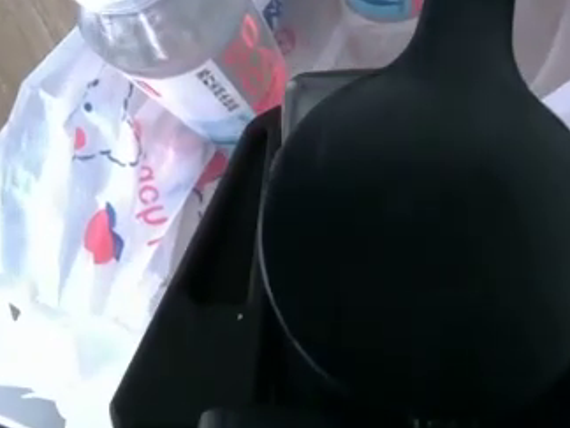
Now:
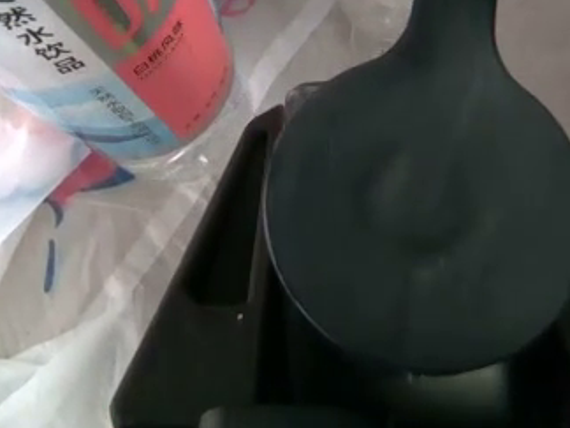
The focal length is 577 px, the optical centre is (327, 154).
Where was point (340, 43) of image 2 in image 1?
[353, 61]
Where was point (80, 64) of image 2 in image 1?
[237, 106]
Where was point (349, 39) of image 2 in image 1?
[359, 59]
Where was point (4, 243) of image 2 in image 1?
[176, 217]
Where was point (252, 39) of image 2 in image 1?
[298, 68]
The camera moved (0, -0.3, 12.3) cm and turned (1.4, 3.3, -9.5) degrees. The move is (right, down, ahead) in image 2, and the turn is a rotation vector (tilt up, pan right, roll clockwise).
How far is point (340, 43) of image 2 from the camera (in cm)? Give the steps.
In image 1: (353, 61)
Lens distortion: small
Without the rotation = (353, 61) rotated by (-1.4, -3.3, 9.5) degrees = (334, 78)
Shift in y = 78 - 43 = 35 px
Pixels from centre = 78 - 154 = -76 px
Depth = (focal length * move down - pixels from centre * move ahead) / shift = (577 * (-0.3) - (-76) * 12.3) / 35 = (-173.1 - (-934.8)) / 35 = 761.7 / 35 = 21.8 cm
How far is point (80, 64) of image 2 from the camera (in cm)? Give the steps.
In image 1: (237, 106)
Lens distortion: small
Without the rotation = (237, 106) rotated by (-1.4, -3.3, 9.5) degrees = (211, 103)
Shift in x = 211 - 80 = 131 px
Pixels from centre = 211 - 327 = -116 px
Depth = (focal length * move right - pixels from centre * move ahead) / shift = (577 * 0 - (-116) * 12.3) / 131 = (0 - (-1426.8)) / 131 = 1426.8 / 131 = 10.9 cm
